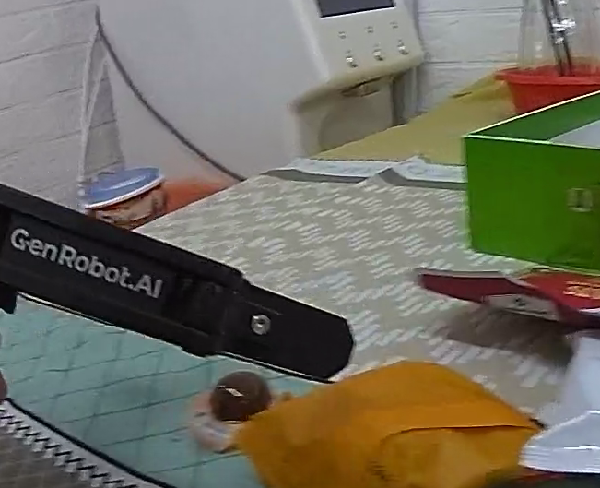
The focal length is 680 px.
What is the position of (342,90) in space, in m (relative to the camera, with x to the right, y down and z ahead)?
(0.048, -0.196, 0.871)

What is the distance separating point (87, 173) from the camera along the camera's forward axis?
116.1 centimetres

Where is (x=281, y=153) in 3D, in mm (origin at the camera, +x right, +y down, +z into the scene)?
(-26, -117, 892)

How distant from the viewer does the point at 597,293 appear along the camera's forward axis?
0.845ft

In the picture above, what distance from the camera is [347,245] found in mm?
437

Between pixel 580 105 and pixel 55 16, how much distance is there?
3.017ft

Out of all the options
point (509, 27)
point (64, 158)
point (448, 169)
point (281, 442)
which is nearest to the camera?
point (281, 442)

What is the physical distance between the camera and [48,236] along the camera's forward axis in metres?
0.144

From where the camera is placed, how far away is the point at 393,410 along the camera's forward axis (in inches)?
8.03

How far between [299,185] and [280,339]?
43.6cm

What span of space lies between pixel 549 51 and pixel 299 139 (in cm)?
32.4

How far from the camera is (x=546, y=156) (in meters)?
0.336

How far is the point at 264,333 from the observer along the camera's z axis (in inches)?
6.79

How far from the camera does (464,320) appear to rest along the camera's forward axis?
313 millimetres

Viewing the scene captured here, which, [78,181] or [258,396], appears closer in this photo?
[258,396]

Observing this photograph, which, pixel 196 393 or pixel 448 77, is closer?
pixel 196 393

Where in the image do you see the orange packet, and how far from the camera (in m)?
(377, 459), 0.194 m

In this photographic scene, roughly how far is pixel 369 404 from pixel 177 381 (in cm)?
13.0
